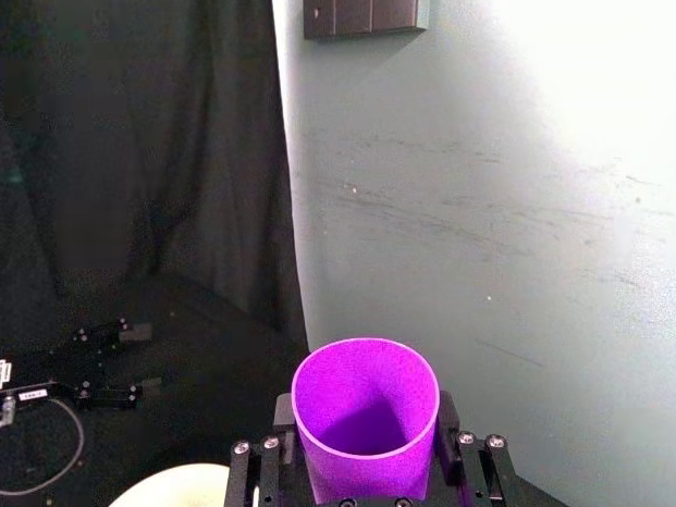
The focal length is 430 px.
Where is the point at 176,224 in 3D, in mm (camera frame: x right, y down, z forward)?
(-349, -62, 924)

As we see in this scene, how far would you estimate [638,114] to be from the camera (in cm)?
53.5

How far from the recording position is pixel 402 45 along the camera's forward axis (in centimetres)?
73.7

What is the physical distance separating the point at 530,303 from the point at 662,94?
1.102 ft

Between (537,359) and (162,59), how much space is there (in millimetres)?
867

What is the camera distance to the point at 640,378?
611 millimetres

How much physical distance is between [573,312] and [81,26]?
93.1 centimetres

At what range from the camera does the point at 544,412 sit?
72.7cm

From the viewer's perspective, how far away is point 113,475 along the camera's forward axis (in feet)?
1.480

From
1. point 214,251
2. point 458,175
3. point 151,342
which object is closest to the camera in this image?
point 151,342

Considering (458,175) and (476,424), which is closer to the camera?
(458,175)

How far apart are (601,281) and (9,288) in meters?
0.962

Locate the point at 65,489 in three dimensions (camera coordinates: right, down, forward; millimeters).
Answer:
(-278, 241, 432)

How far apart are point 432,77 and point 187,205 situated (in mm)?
560

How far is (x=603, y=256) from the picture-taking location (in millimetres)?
604

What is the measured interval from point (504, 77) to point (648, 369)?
0.466 meters

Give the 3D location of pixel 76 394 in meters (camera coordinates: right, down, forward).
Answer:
(-0.248, 0.134, 0.402)

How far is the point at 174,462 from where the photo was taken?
0.473 meters

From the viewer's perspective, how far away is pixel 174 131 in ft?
2.820

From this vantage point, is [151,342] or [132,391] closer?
[132,391]

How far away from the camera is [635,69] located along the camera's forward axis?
0.527 meters

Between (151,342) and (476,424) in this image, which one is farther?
(476,424)

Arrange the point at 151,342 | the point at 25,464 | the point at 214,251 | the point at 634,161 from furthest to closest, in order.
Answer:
the point at 214,251, the point at 151,342, the point at 634,161, the point at 25,464
